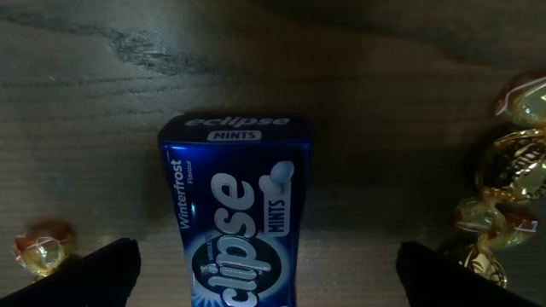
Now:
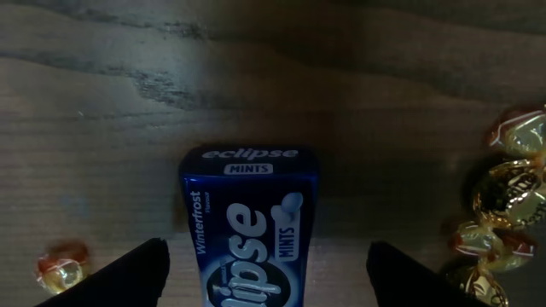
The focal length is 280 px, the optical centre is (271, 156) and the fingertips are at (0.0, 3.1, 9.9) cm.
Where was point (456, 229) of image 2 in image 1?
[457, 205]
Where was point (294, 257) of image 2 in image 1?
[285, 233]
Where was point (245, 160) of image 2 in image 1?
[231, 127]
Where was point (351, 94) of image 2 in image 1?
[349, 57]
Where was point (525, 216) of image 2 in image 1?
[530, 189]
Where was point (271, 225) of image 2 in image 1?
[259, 197]
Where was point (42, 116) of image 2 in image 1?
[8, 81]
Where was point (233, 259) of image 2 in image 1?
[219, 234]
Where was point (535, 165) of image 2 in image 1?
[544, 135]
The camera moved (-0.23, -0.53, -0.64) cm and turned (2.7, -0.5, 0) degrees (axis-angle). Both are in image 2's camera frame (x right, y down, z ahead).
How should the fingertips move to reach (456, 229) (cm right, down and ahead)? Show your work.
Same point in image 1: (457, 205)
Lens distortion: small
Without the rotation = (457, 205) rotated by (-2.7, 0.5, 0) degrees = (462, 219)
Parallax in y = 219 - 229 = -10 px
Pixels from centre = 219 - 156 = 63 px
Depth = (focal length * move down - pixels from centre * move ahead) / parallax = (280 * (-0.53) - 63 * (-0.64)) / (-10) = (-148.4 - (-40.32)) / (-10) = -108.08 / (-10) = 10.8 cm
Right of the camera = (x - centre x) * depth / focal length = (456 - 271) * 10.8 / 280 = 7.1 cm
Down from the camera = (y - centre y) * depth / focal length = (229 - 156) * 10.8 / 280 = 2.8 cm
From the fingertips = (right, down, depth) - fingertips = (7.1, 2.8, 10.8) - (0.0, 3.1, 9.9) = (7.1, -0.3, 0.9) cm
Would the fingertips close on that exact spot? no
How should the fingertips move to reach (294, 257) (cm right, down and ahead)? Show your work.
Same point in image 1: (285, 233)
Lens distortion: small, but the parallax is too slight for a reliable depth
Depth ~ 8.2 cm
Right of the camera = (x - centre x) * depth / focal length = (294 - 271) * 8.2 / 280 = 0.7 cm
Down from the camera = (y - centre y) * depth / focal length = (257 - 156) * 8.2 / 280 = 3.0 cm
From the fingertips = (right, down, depth) - fingertips = (0.7, 3.0, 8.2) - (0.0, 3.1, 9.9) = (0.7, -0.1, -1.7) cm
Would the fingertips close on that exact spot? yes
